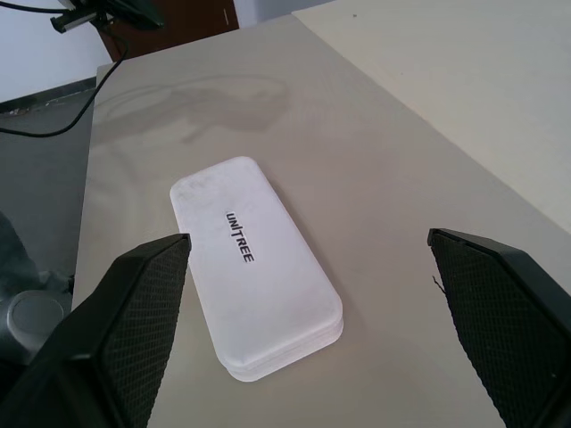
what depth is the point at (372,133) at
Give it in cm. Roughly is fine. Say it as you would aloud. thirty-six centimetres
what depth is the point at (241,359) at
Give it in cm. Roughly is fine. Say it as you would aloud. twenty centimetres
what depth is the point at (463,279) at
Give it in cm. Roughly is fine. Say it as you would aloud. eight centimetres
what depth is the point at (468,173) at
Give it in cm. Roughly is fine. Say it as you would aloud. thirty centimetres
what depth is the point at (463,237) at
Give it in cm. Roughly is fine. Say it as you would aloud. nine centimetres
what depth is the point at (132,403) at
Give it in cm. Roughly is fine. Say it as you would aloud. six centimetres
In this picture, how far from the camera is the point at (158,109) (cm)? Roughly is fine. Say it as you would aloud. forty-eight centimetres
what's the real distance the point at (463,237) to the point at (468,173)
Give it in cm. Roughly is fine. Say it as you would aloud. twenty-five centimetres
